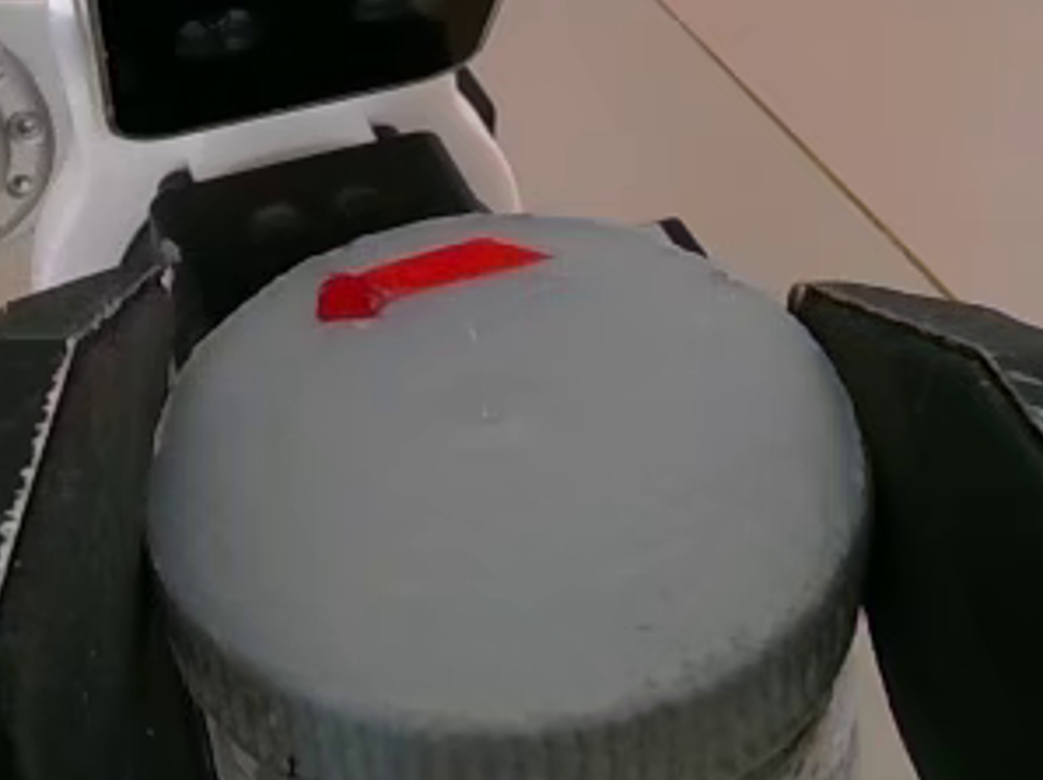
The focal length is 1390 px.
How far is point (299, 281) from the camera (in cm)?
11.0
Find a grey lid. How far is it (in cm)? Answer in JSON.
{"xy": [512, 540], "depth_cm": 8.1}
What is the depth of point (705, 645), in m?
0.075
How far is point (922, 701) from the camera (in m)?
0.081
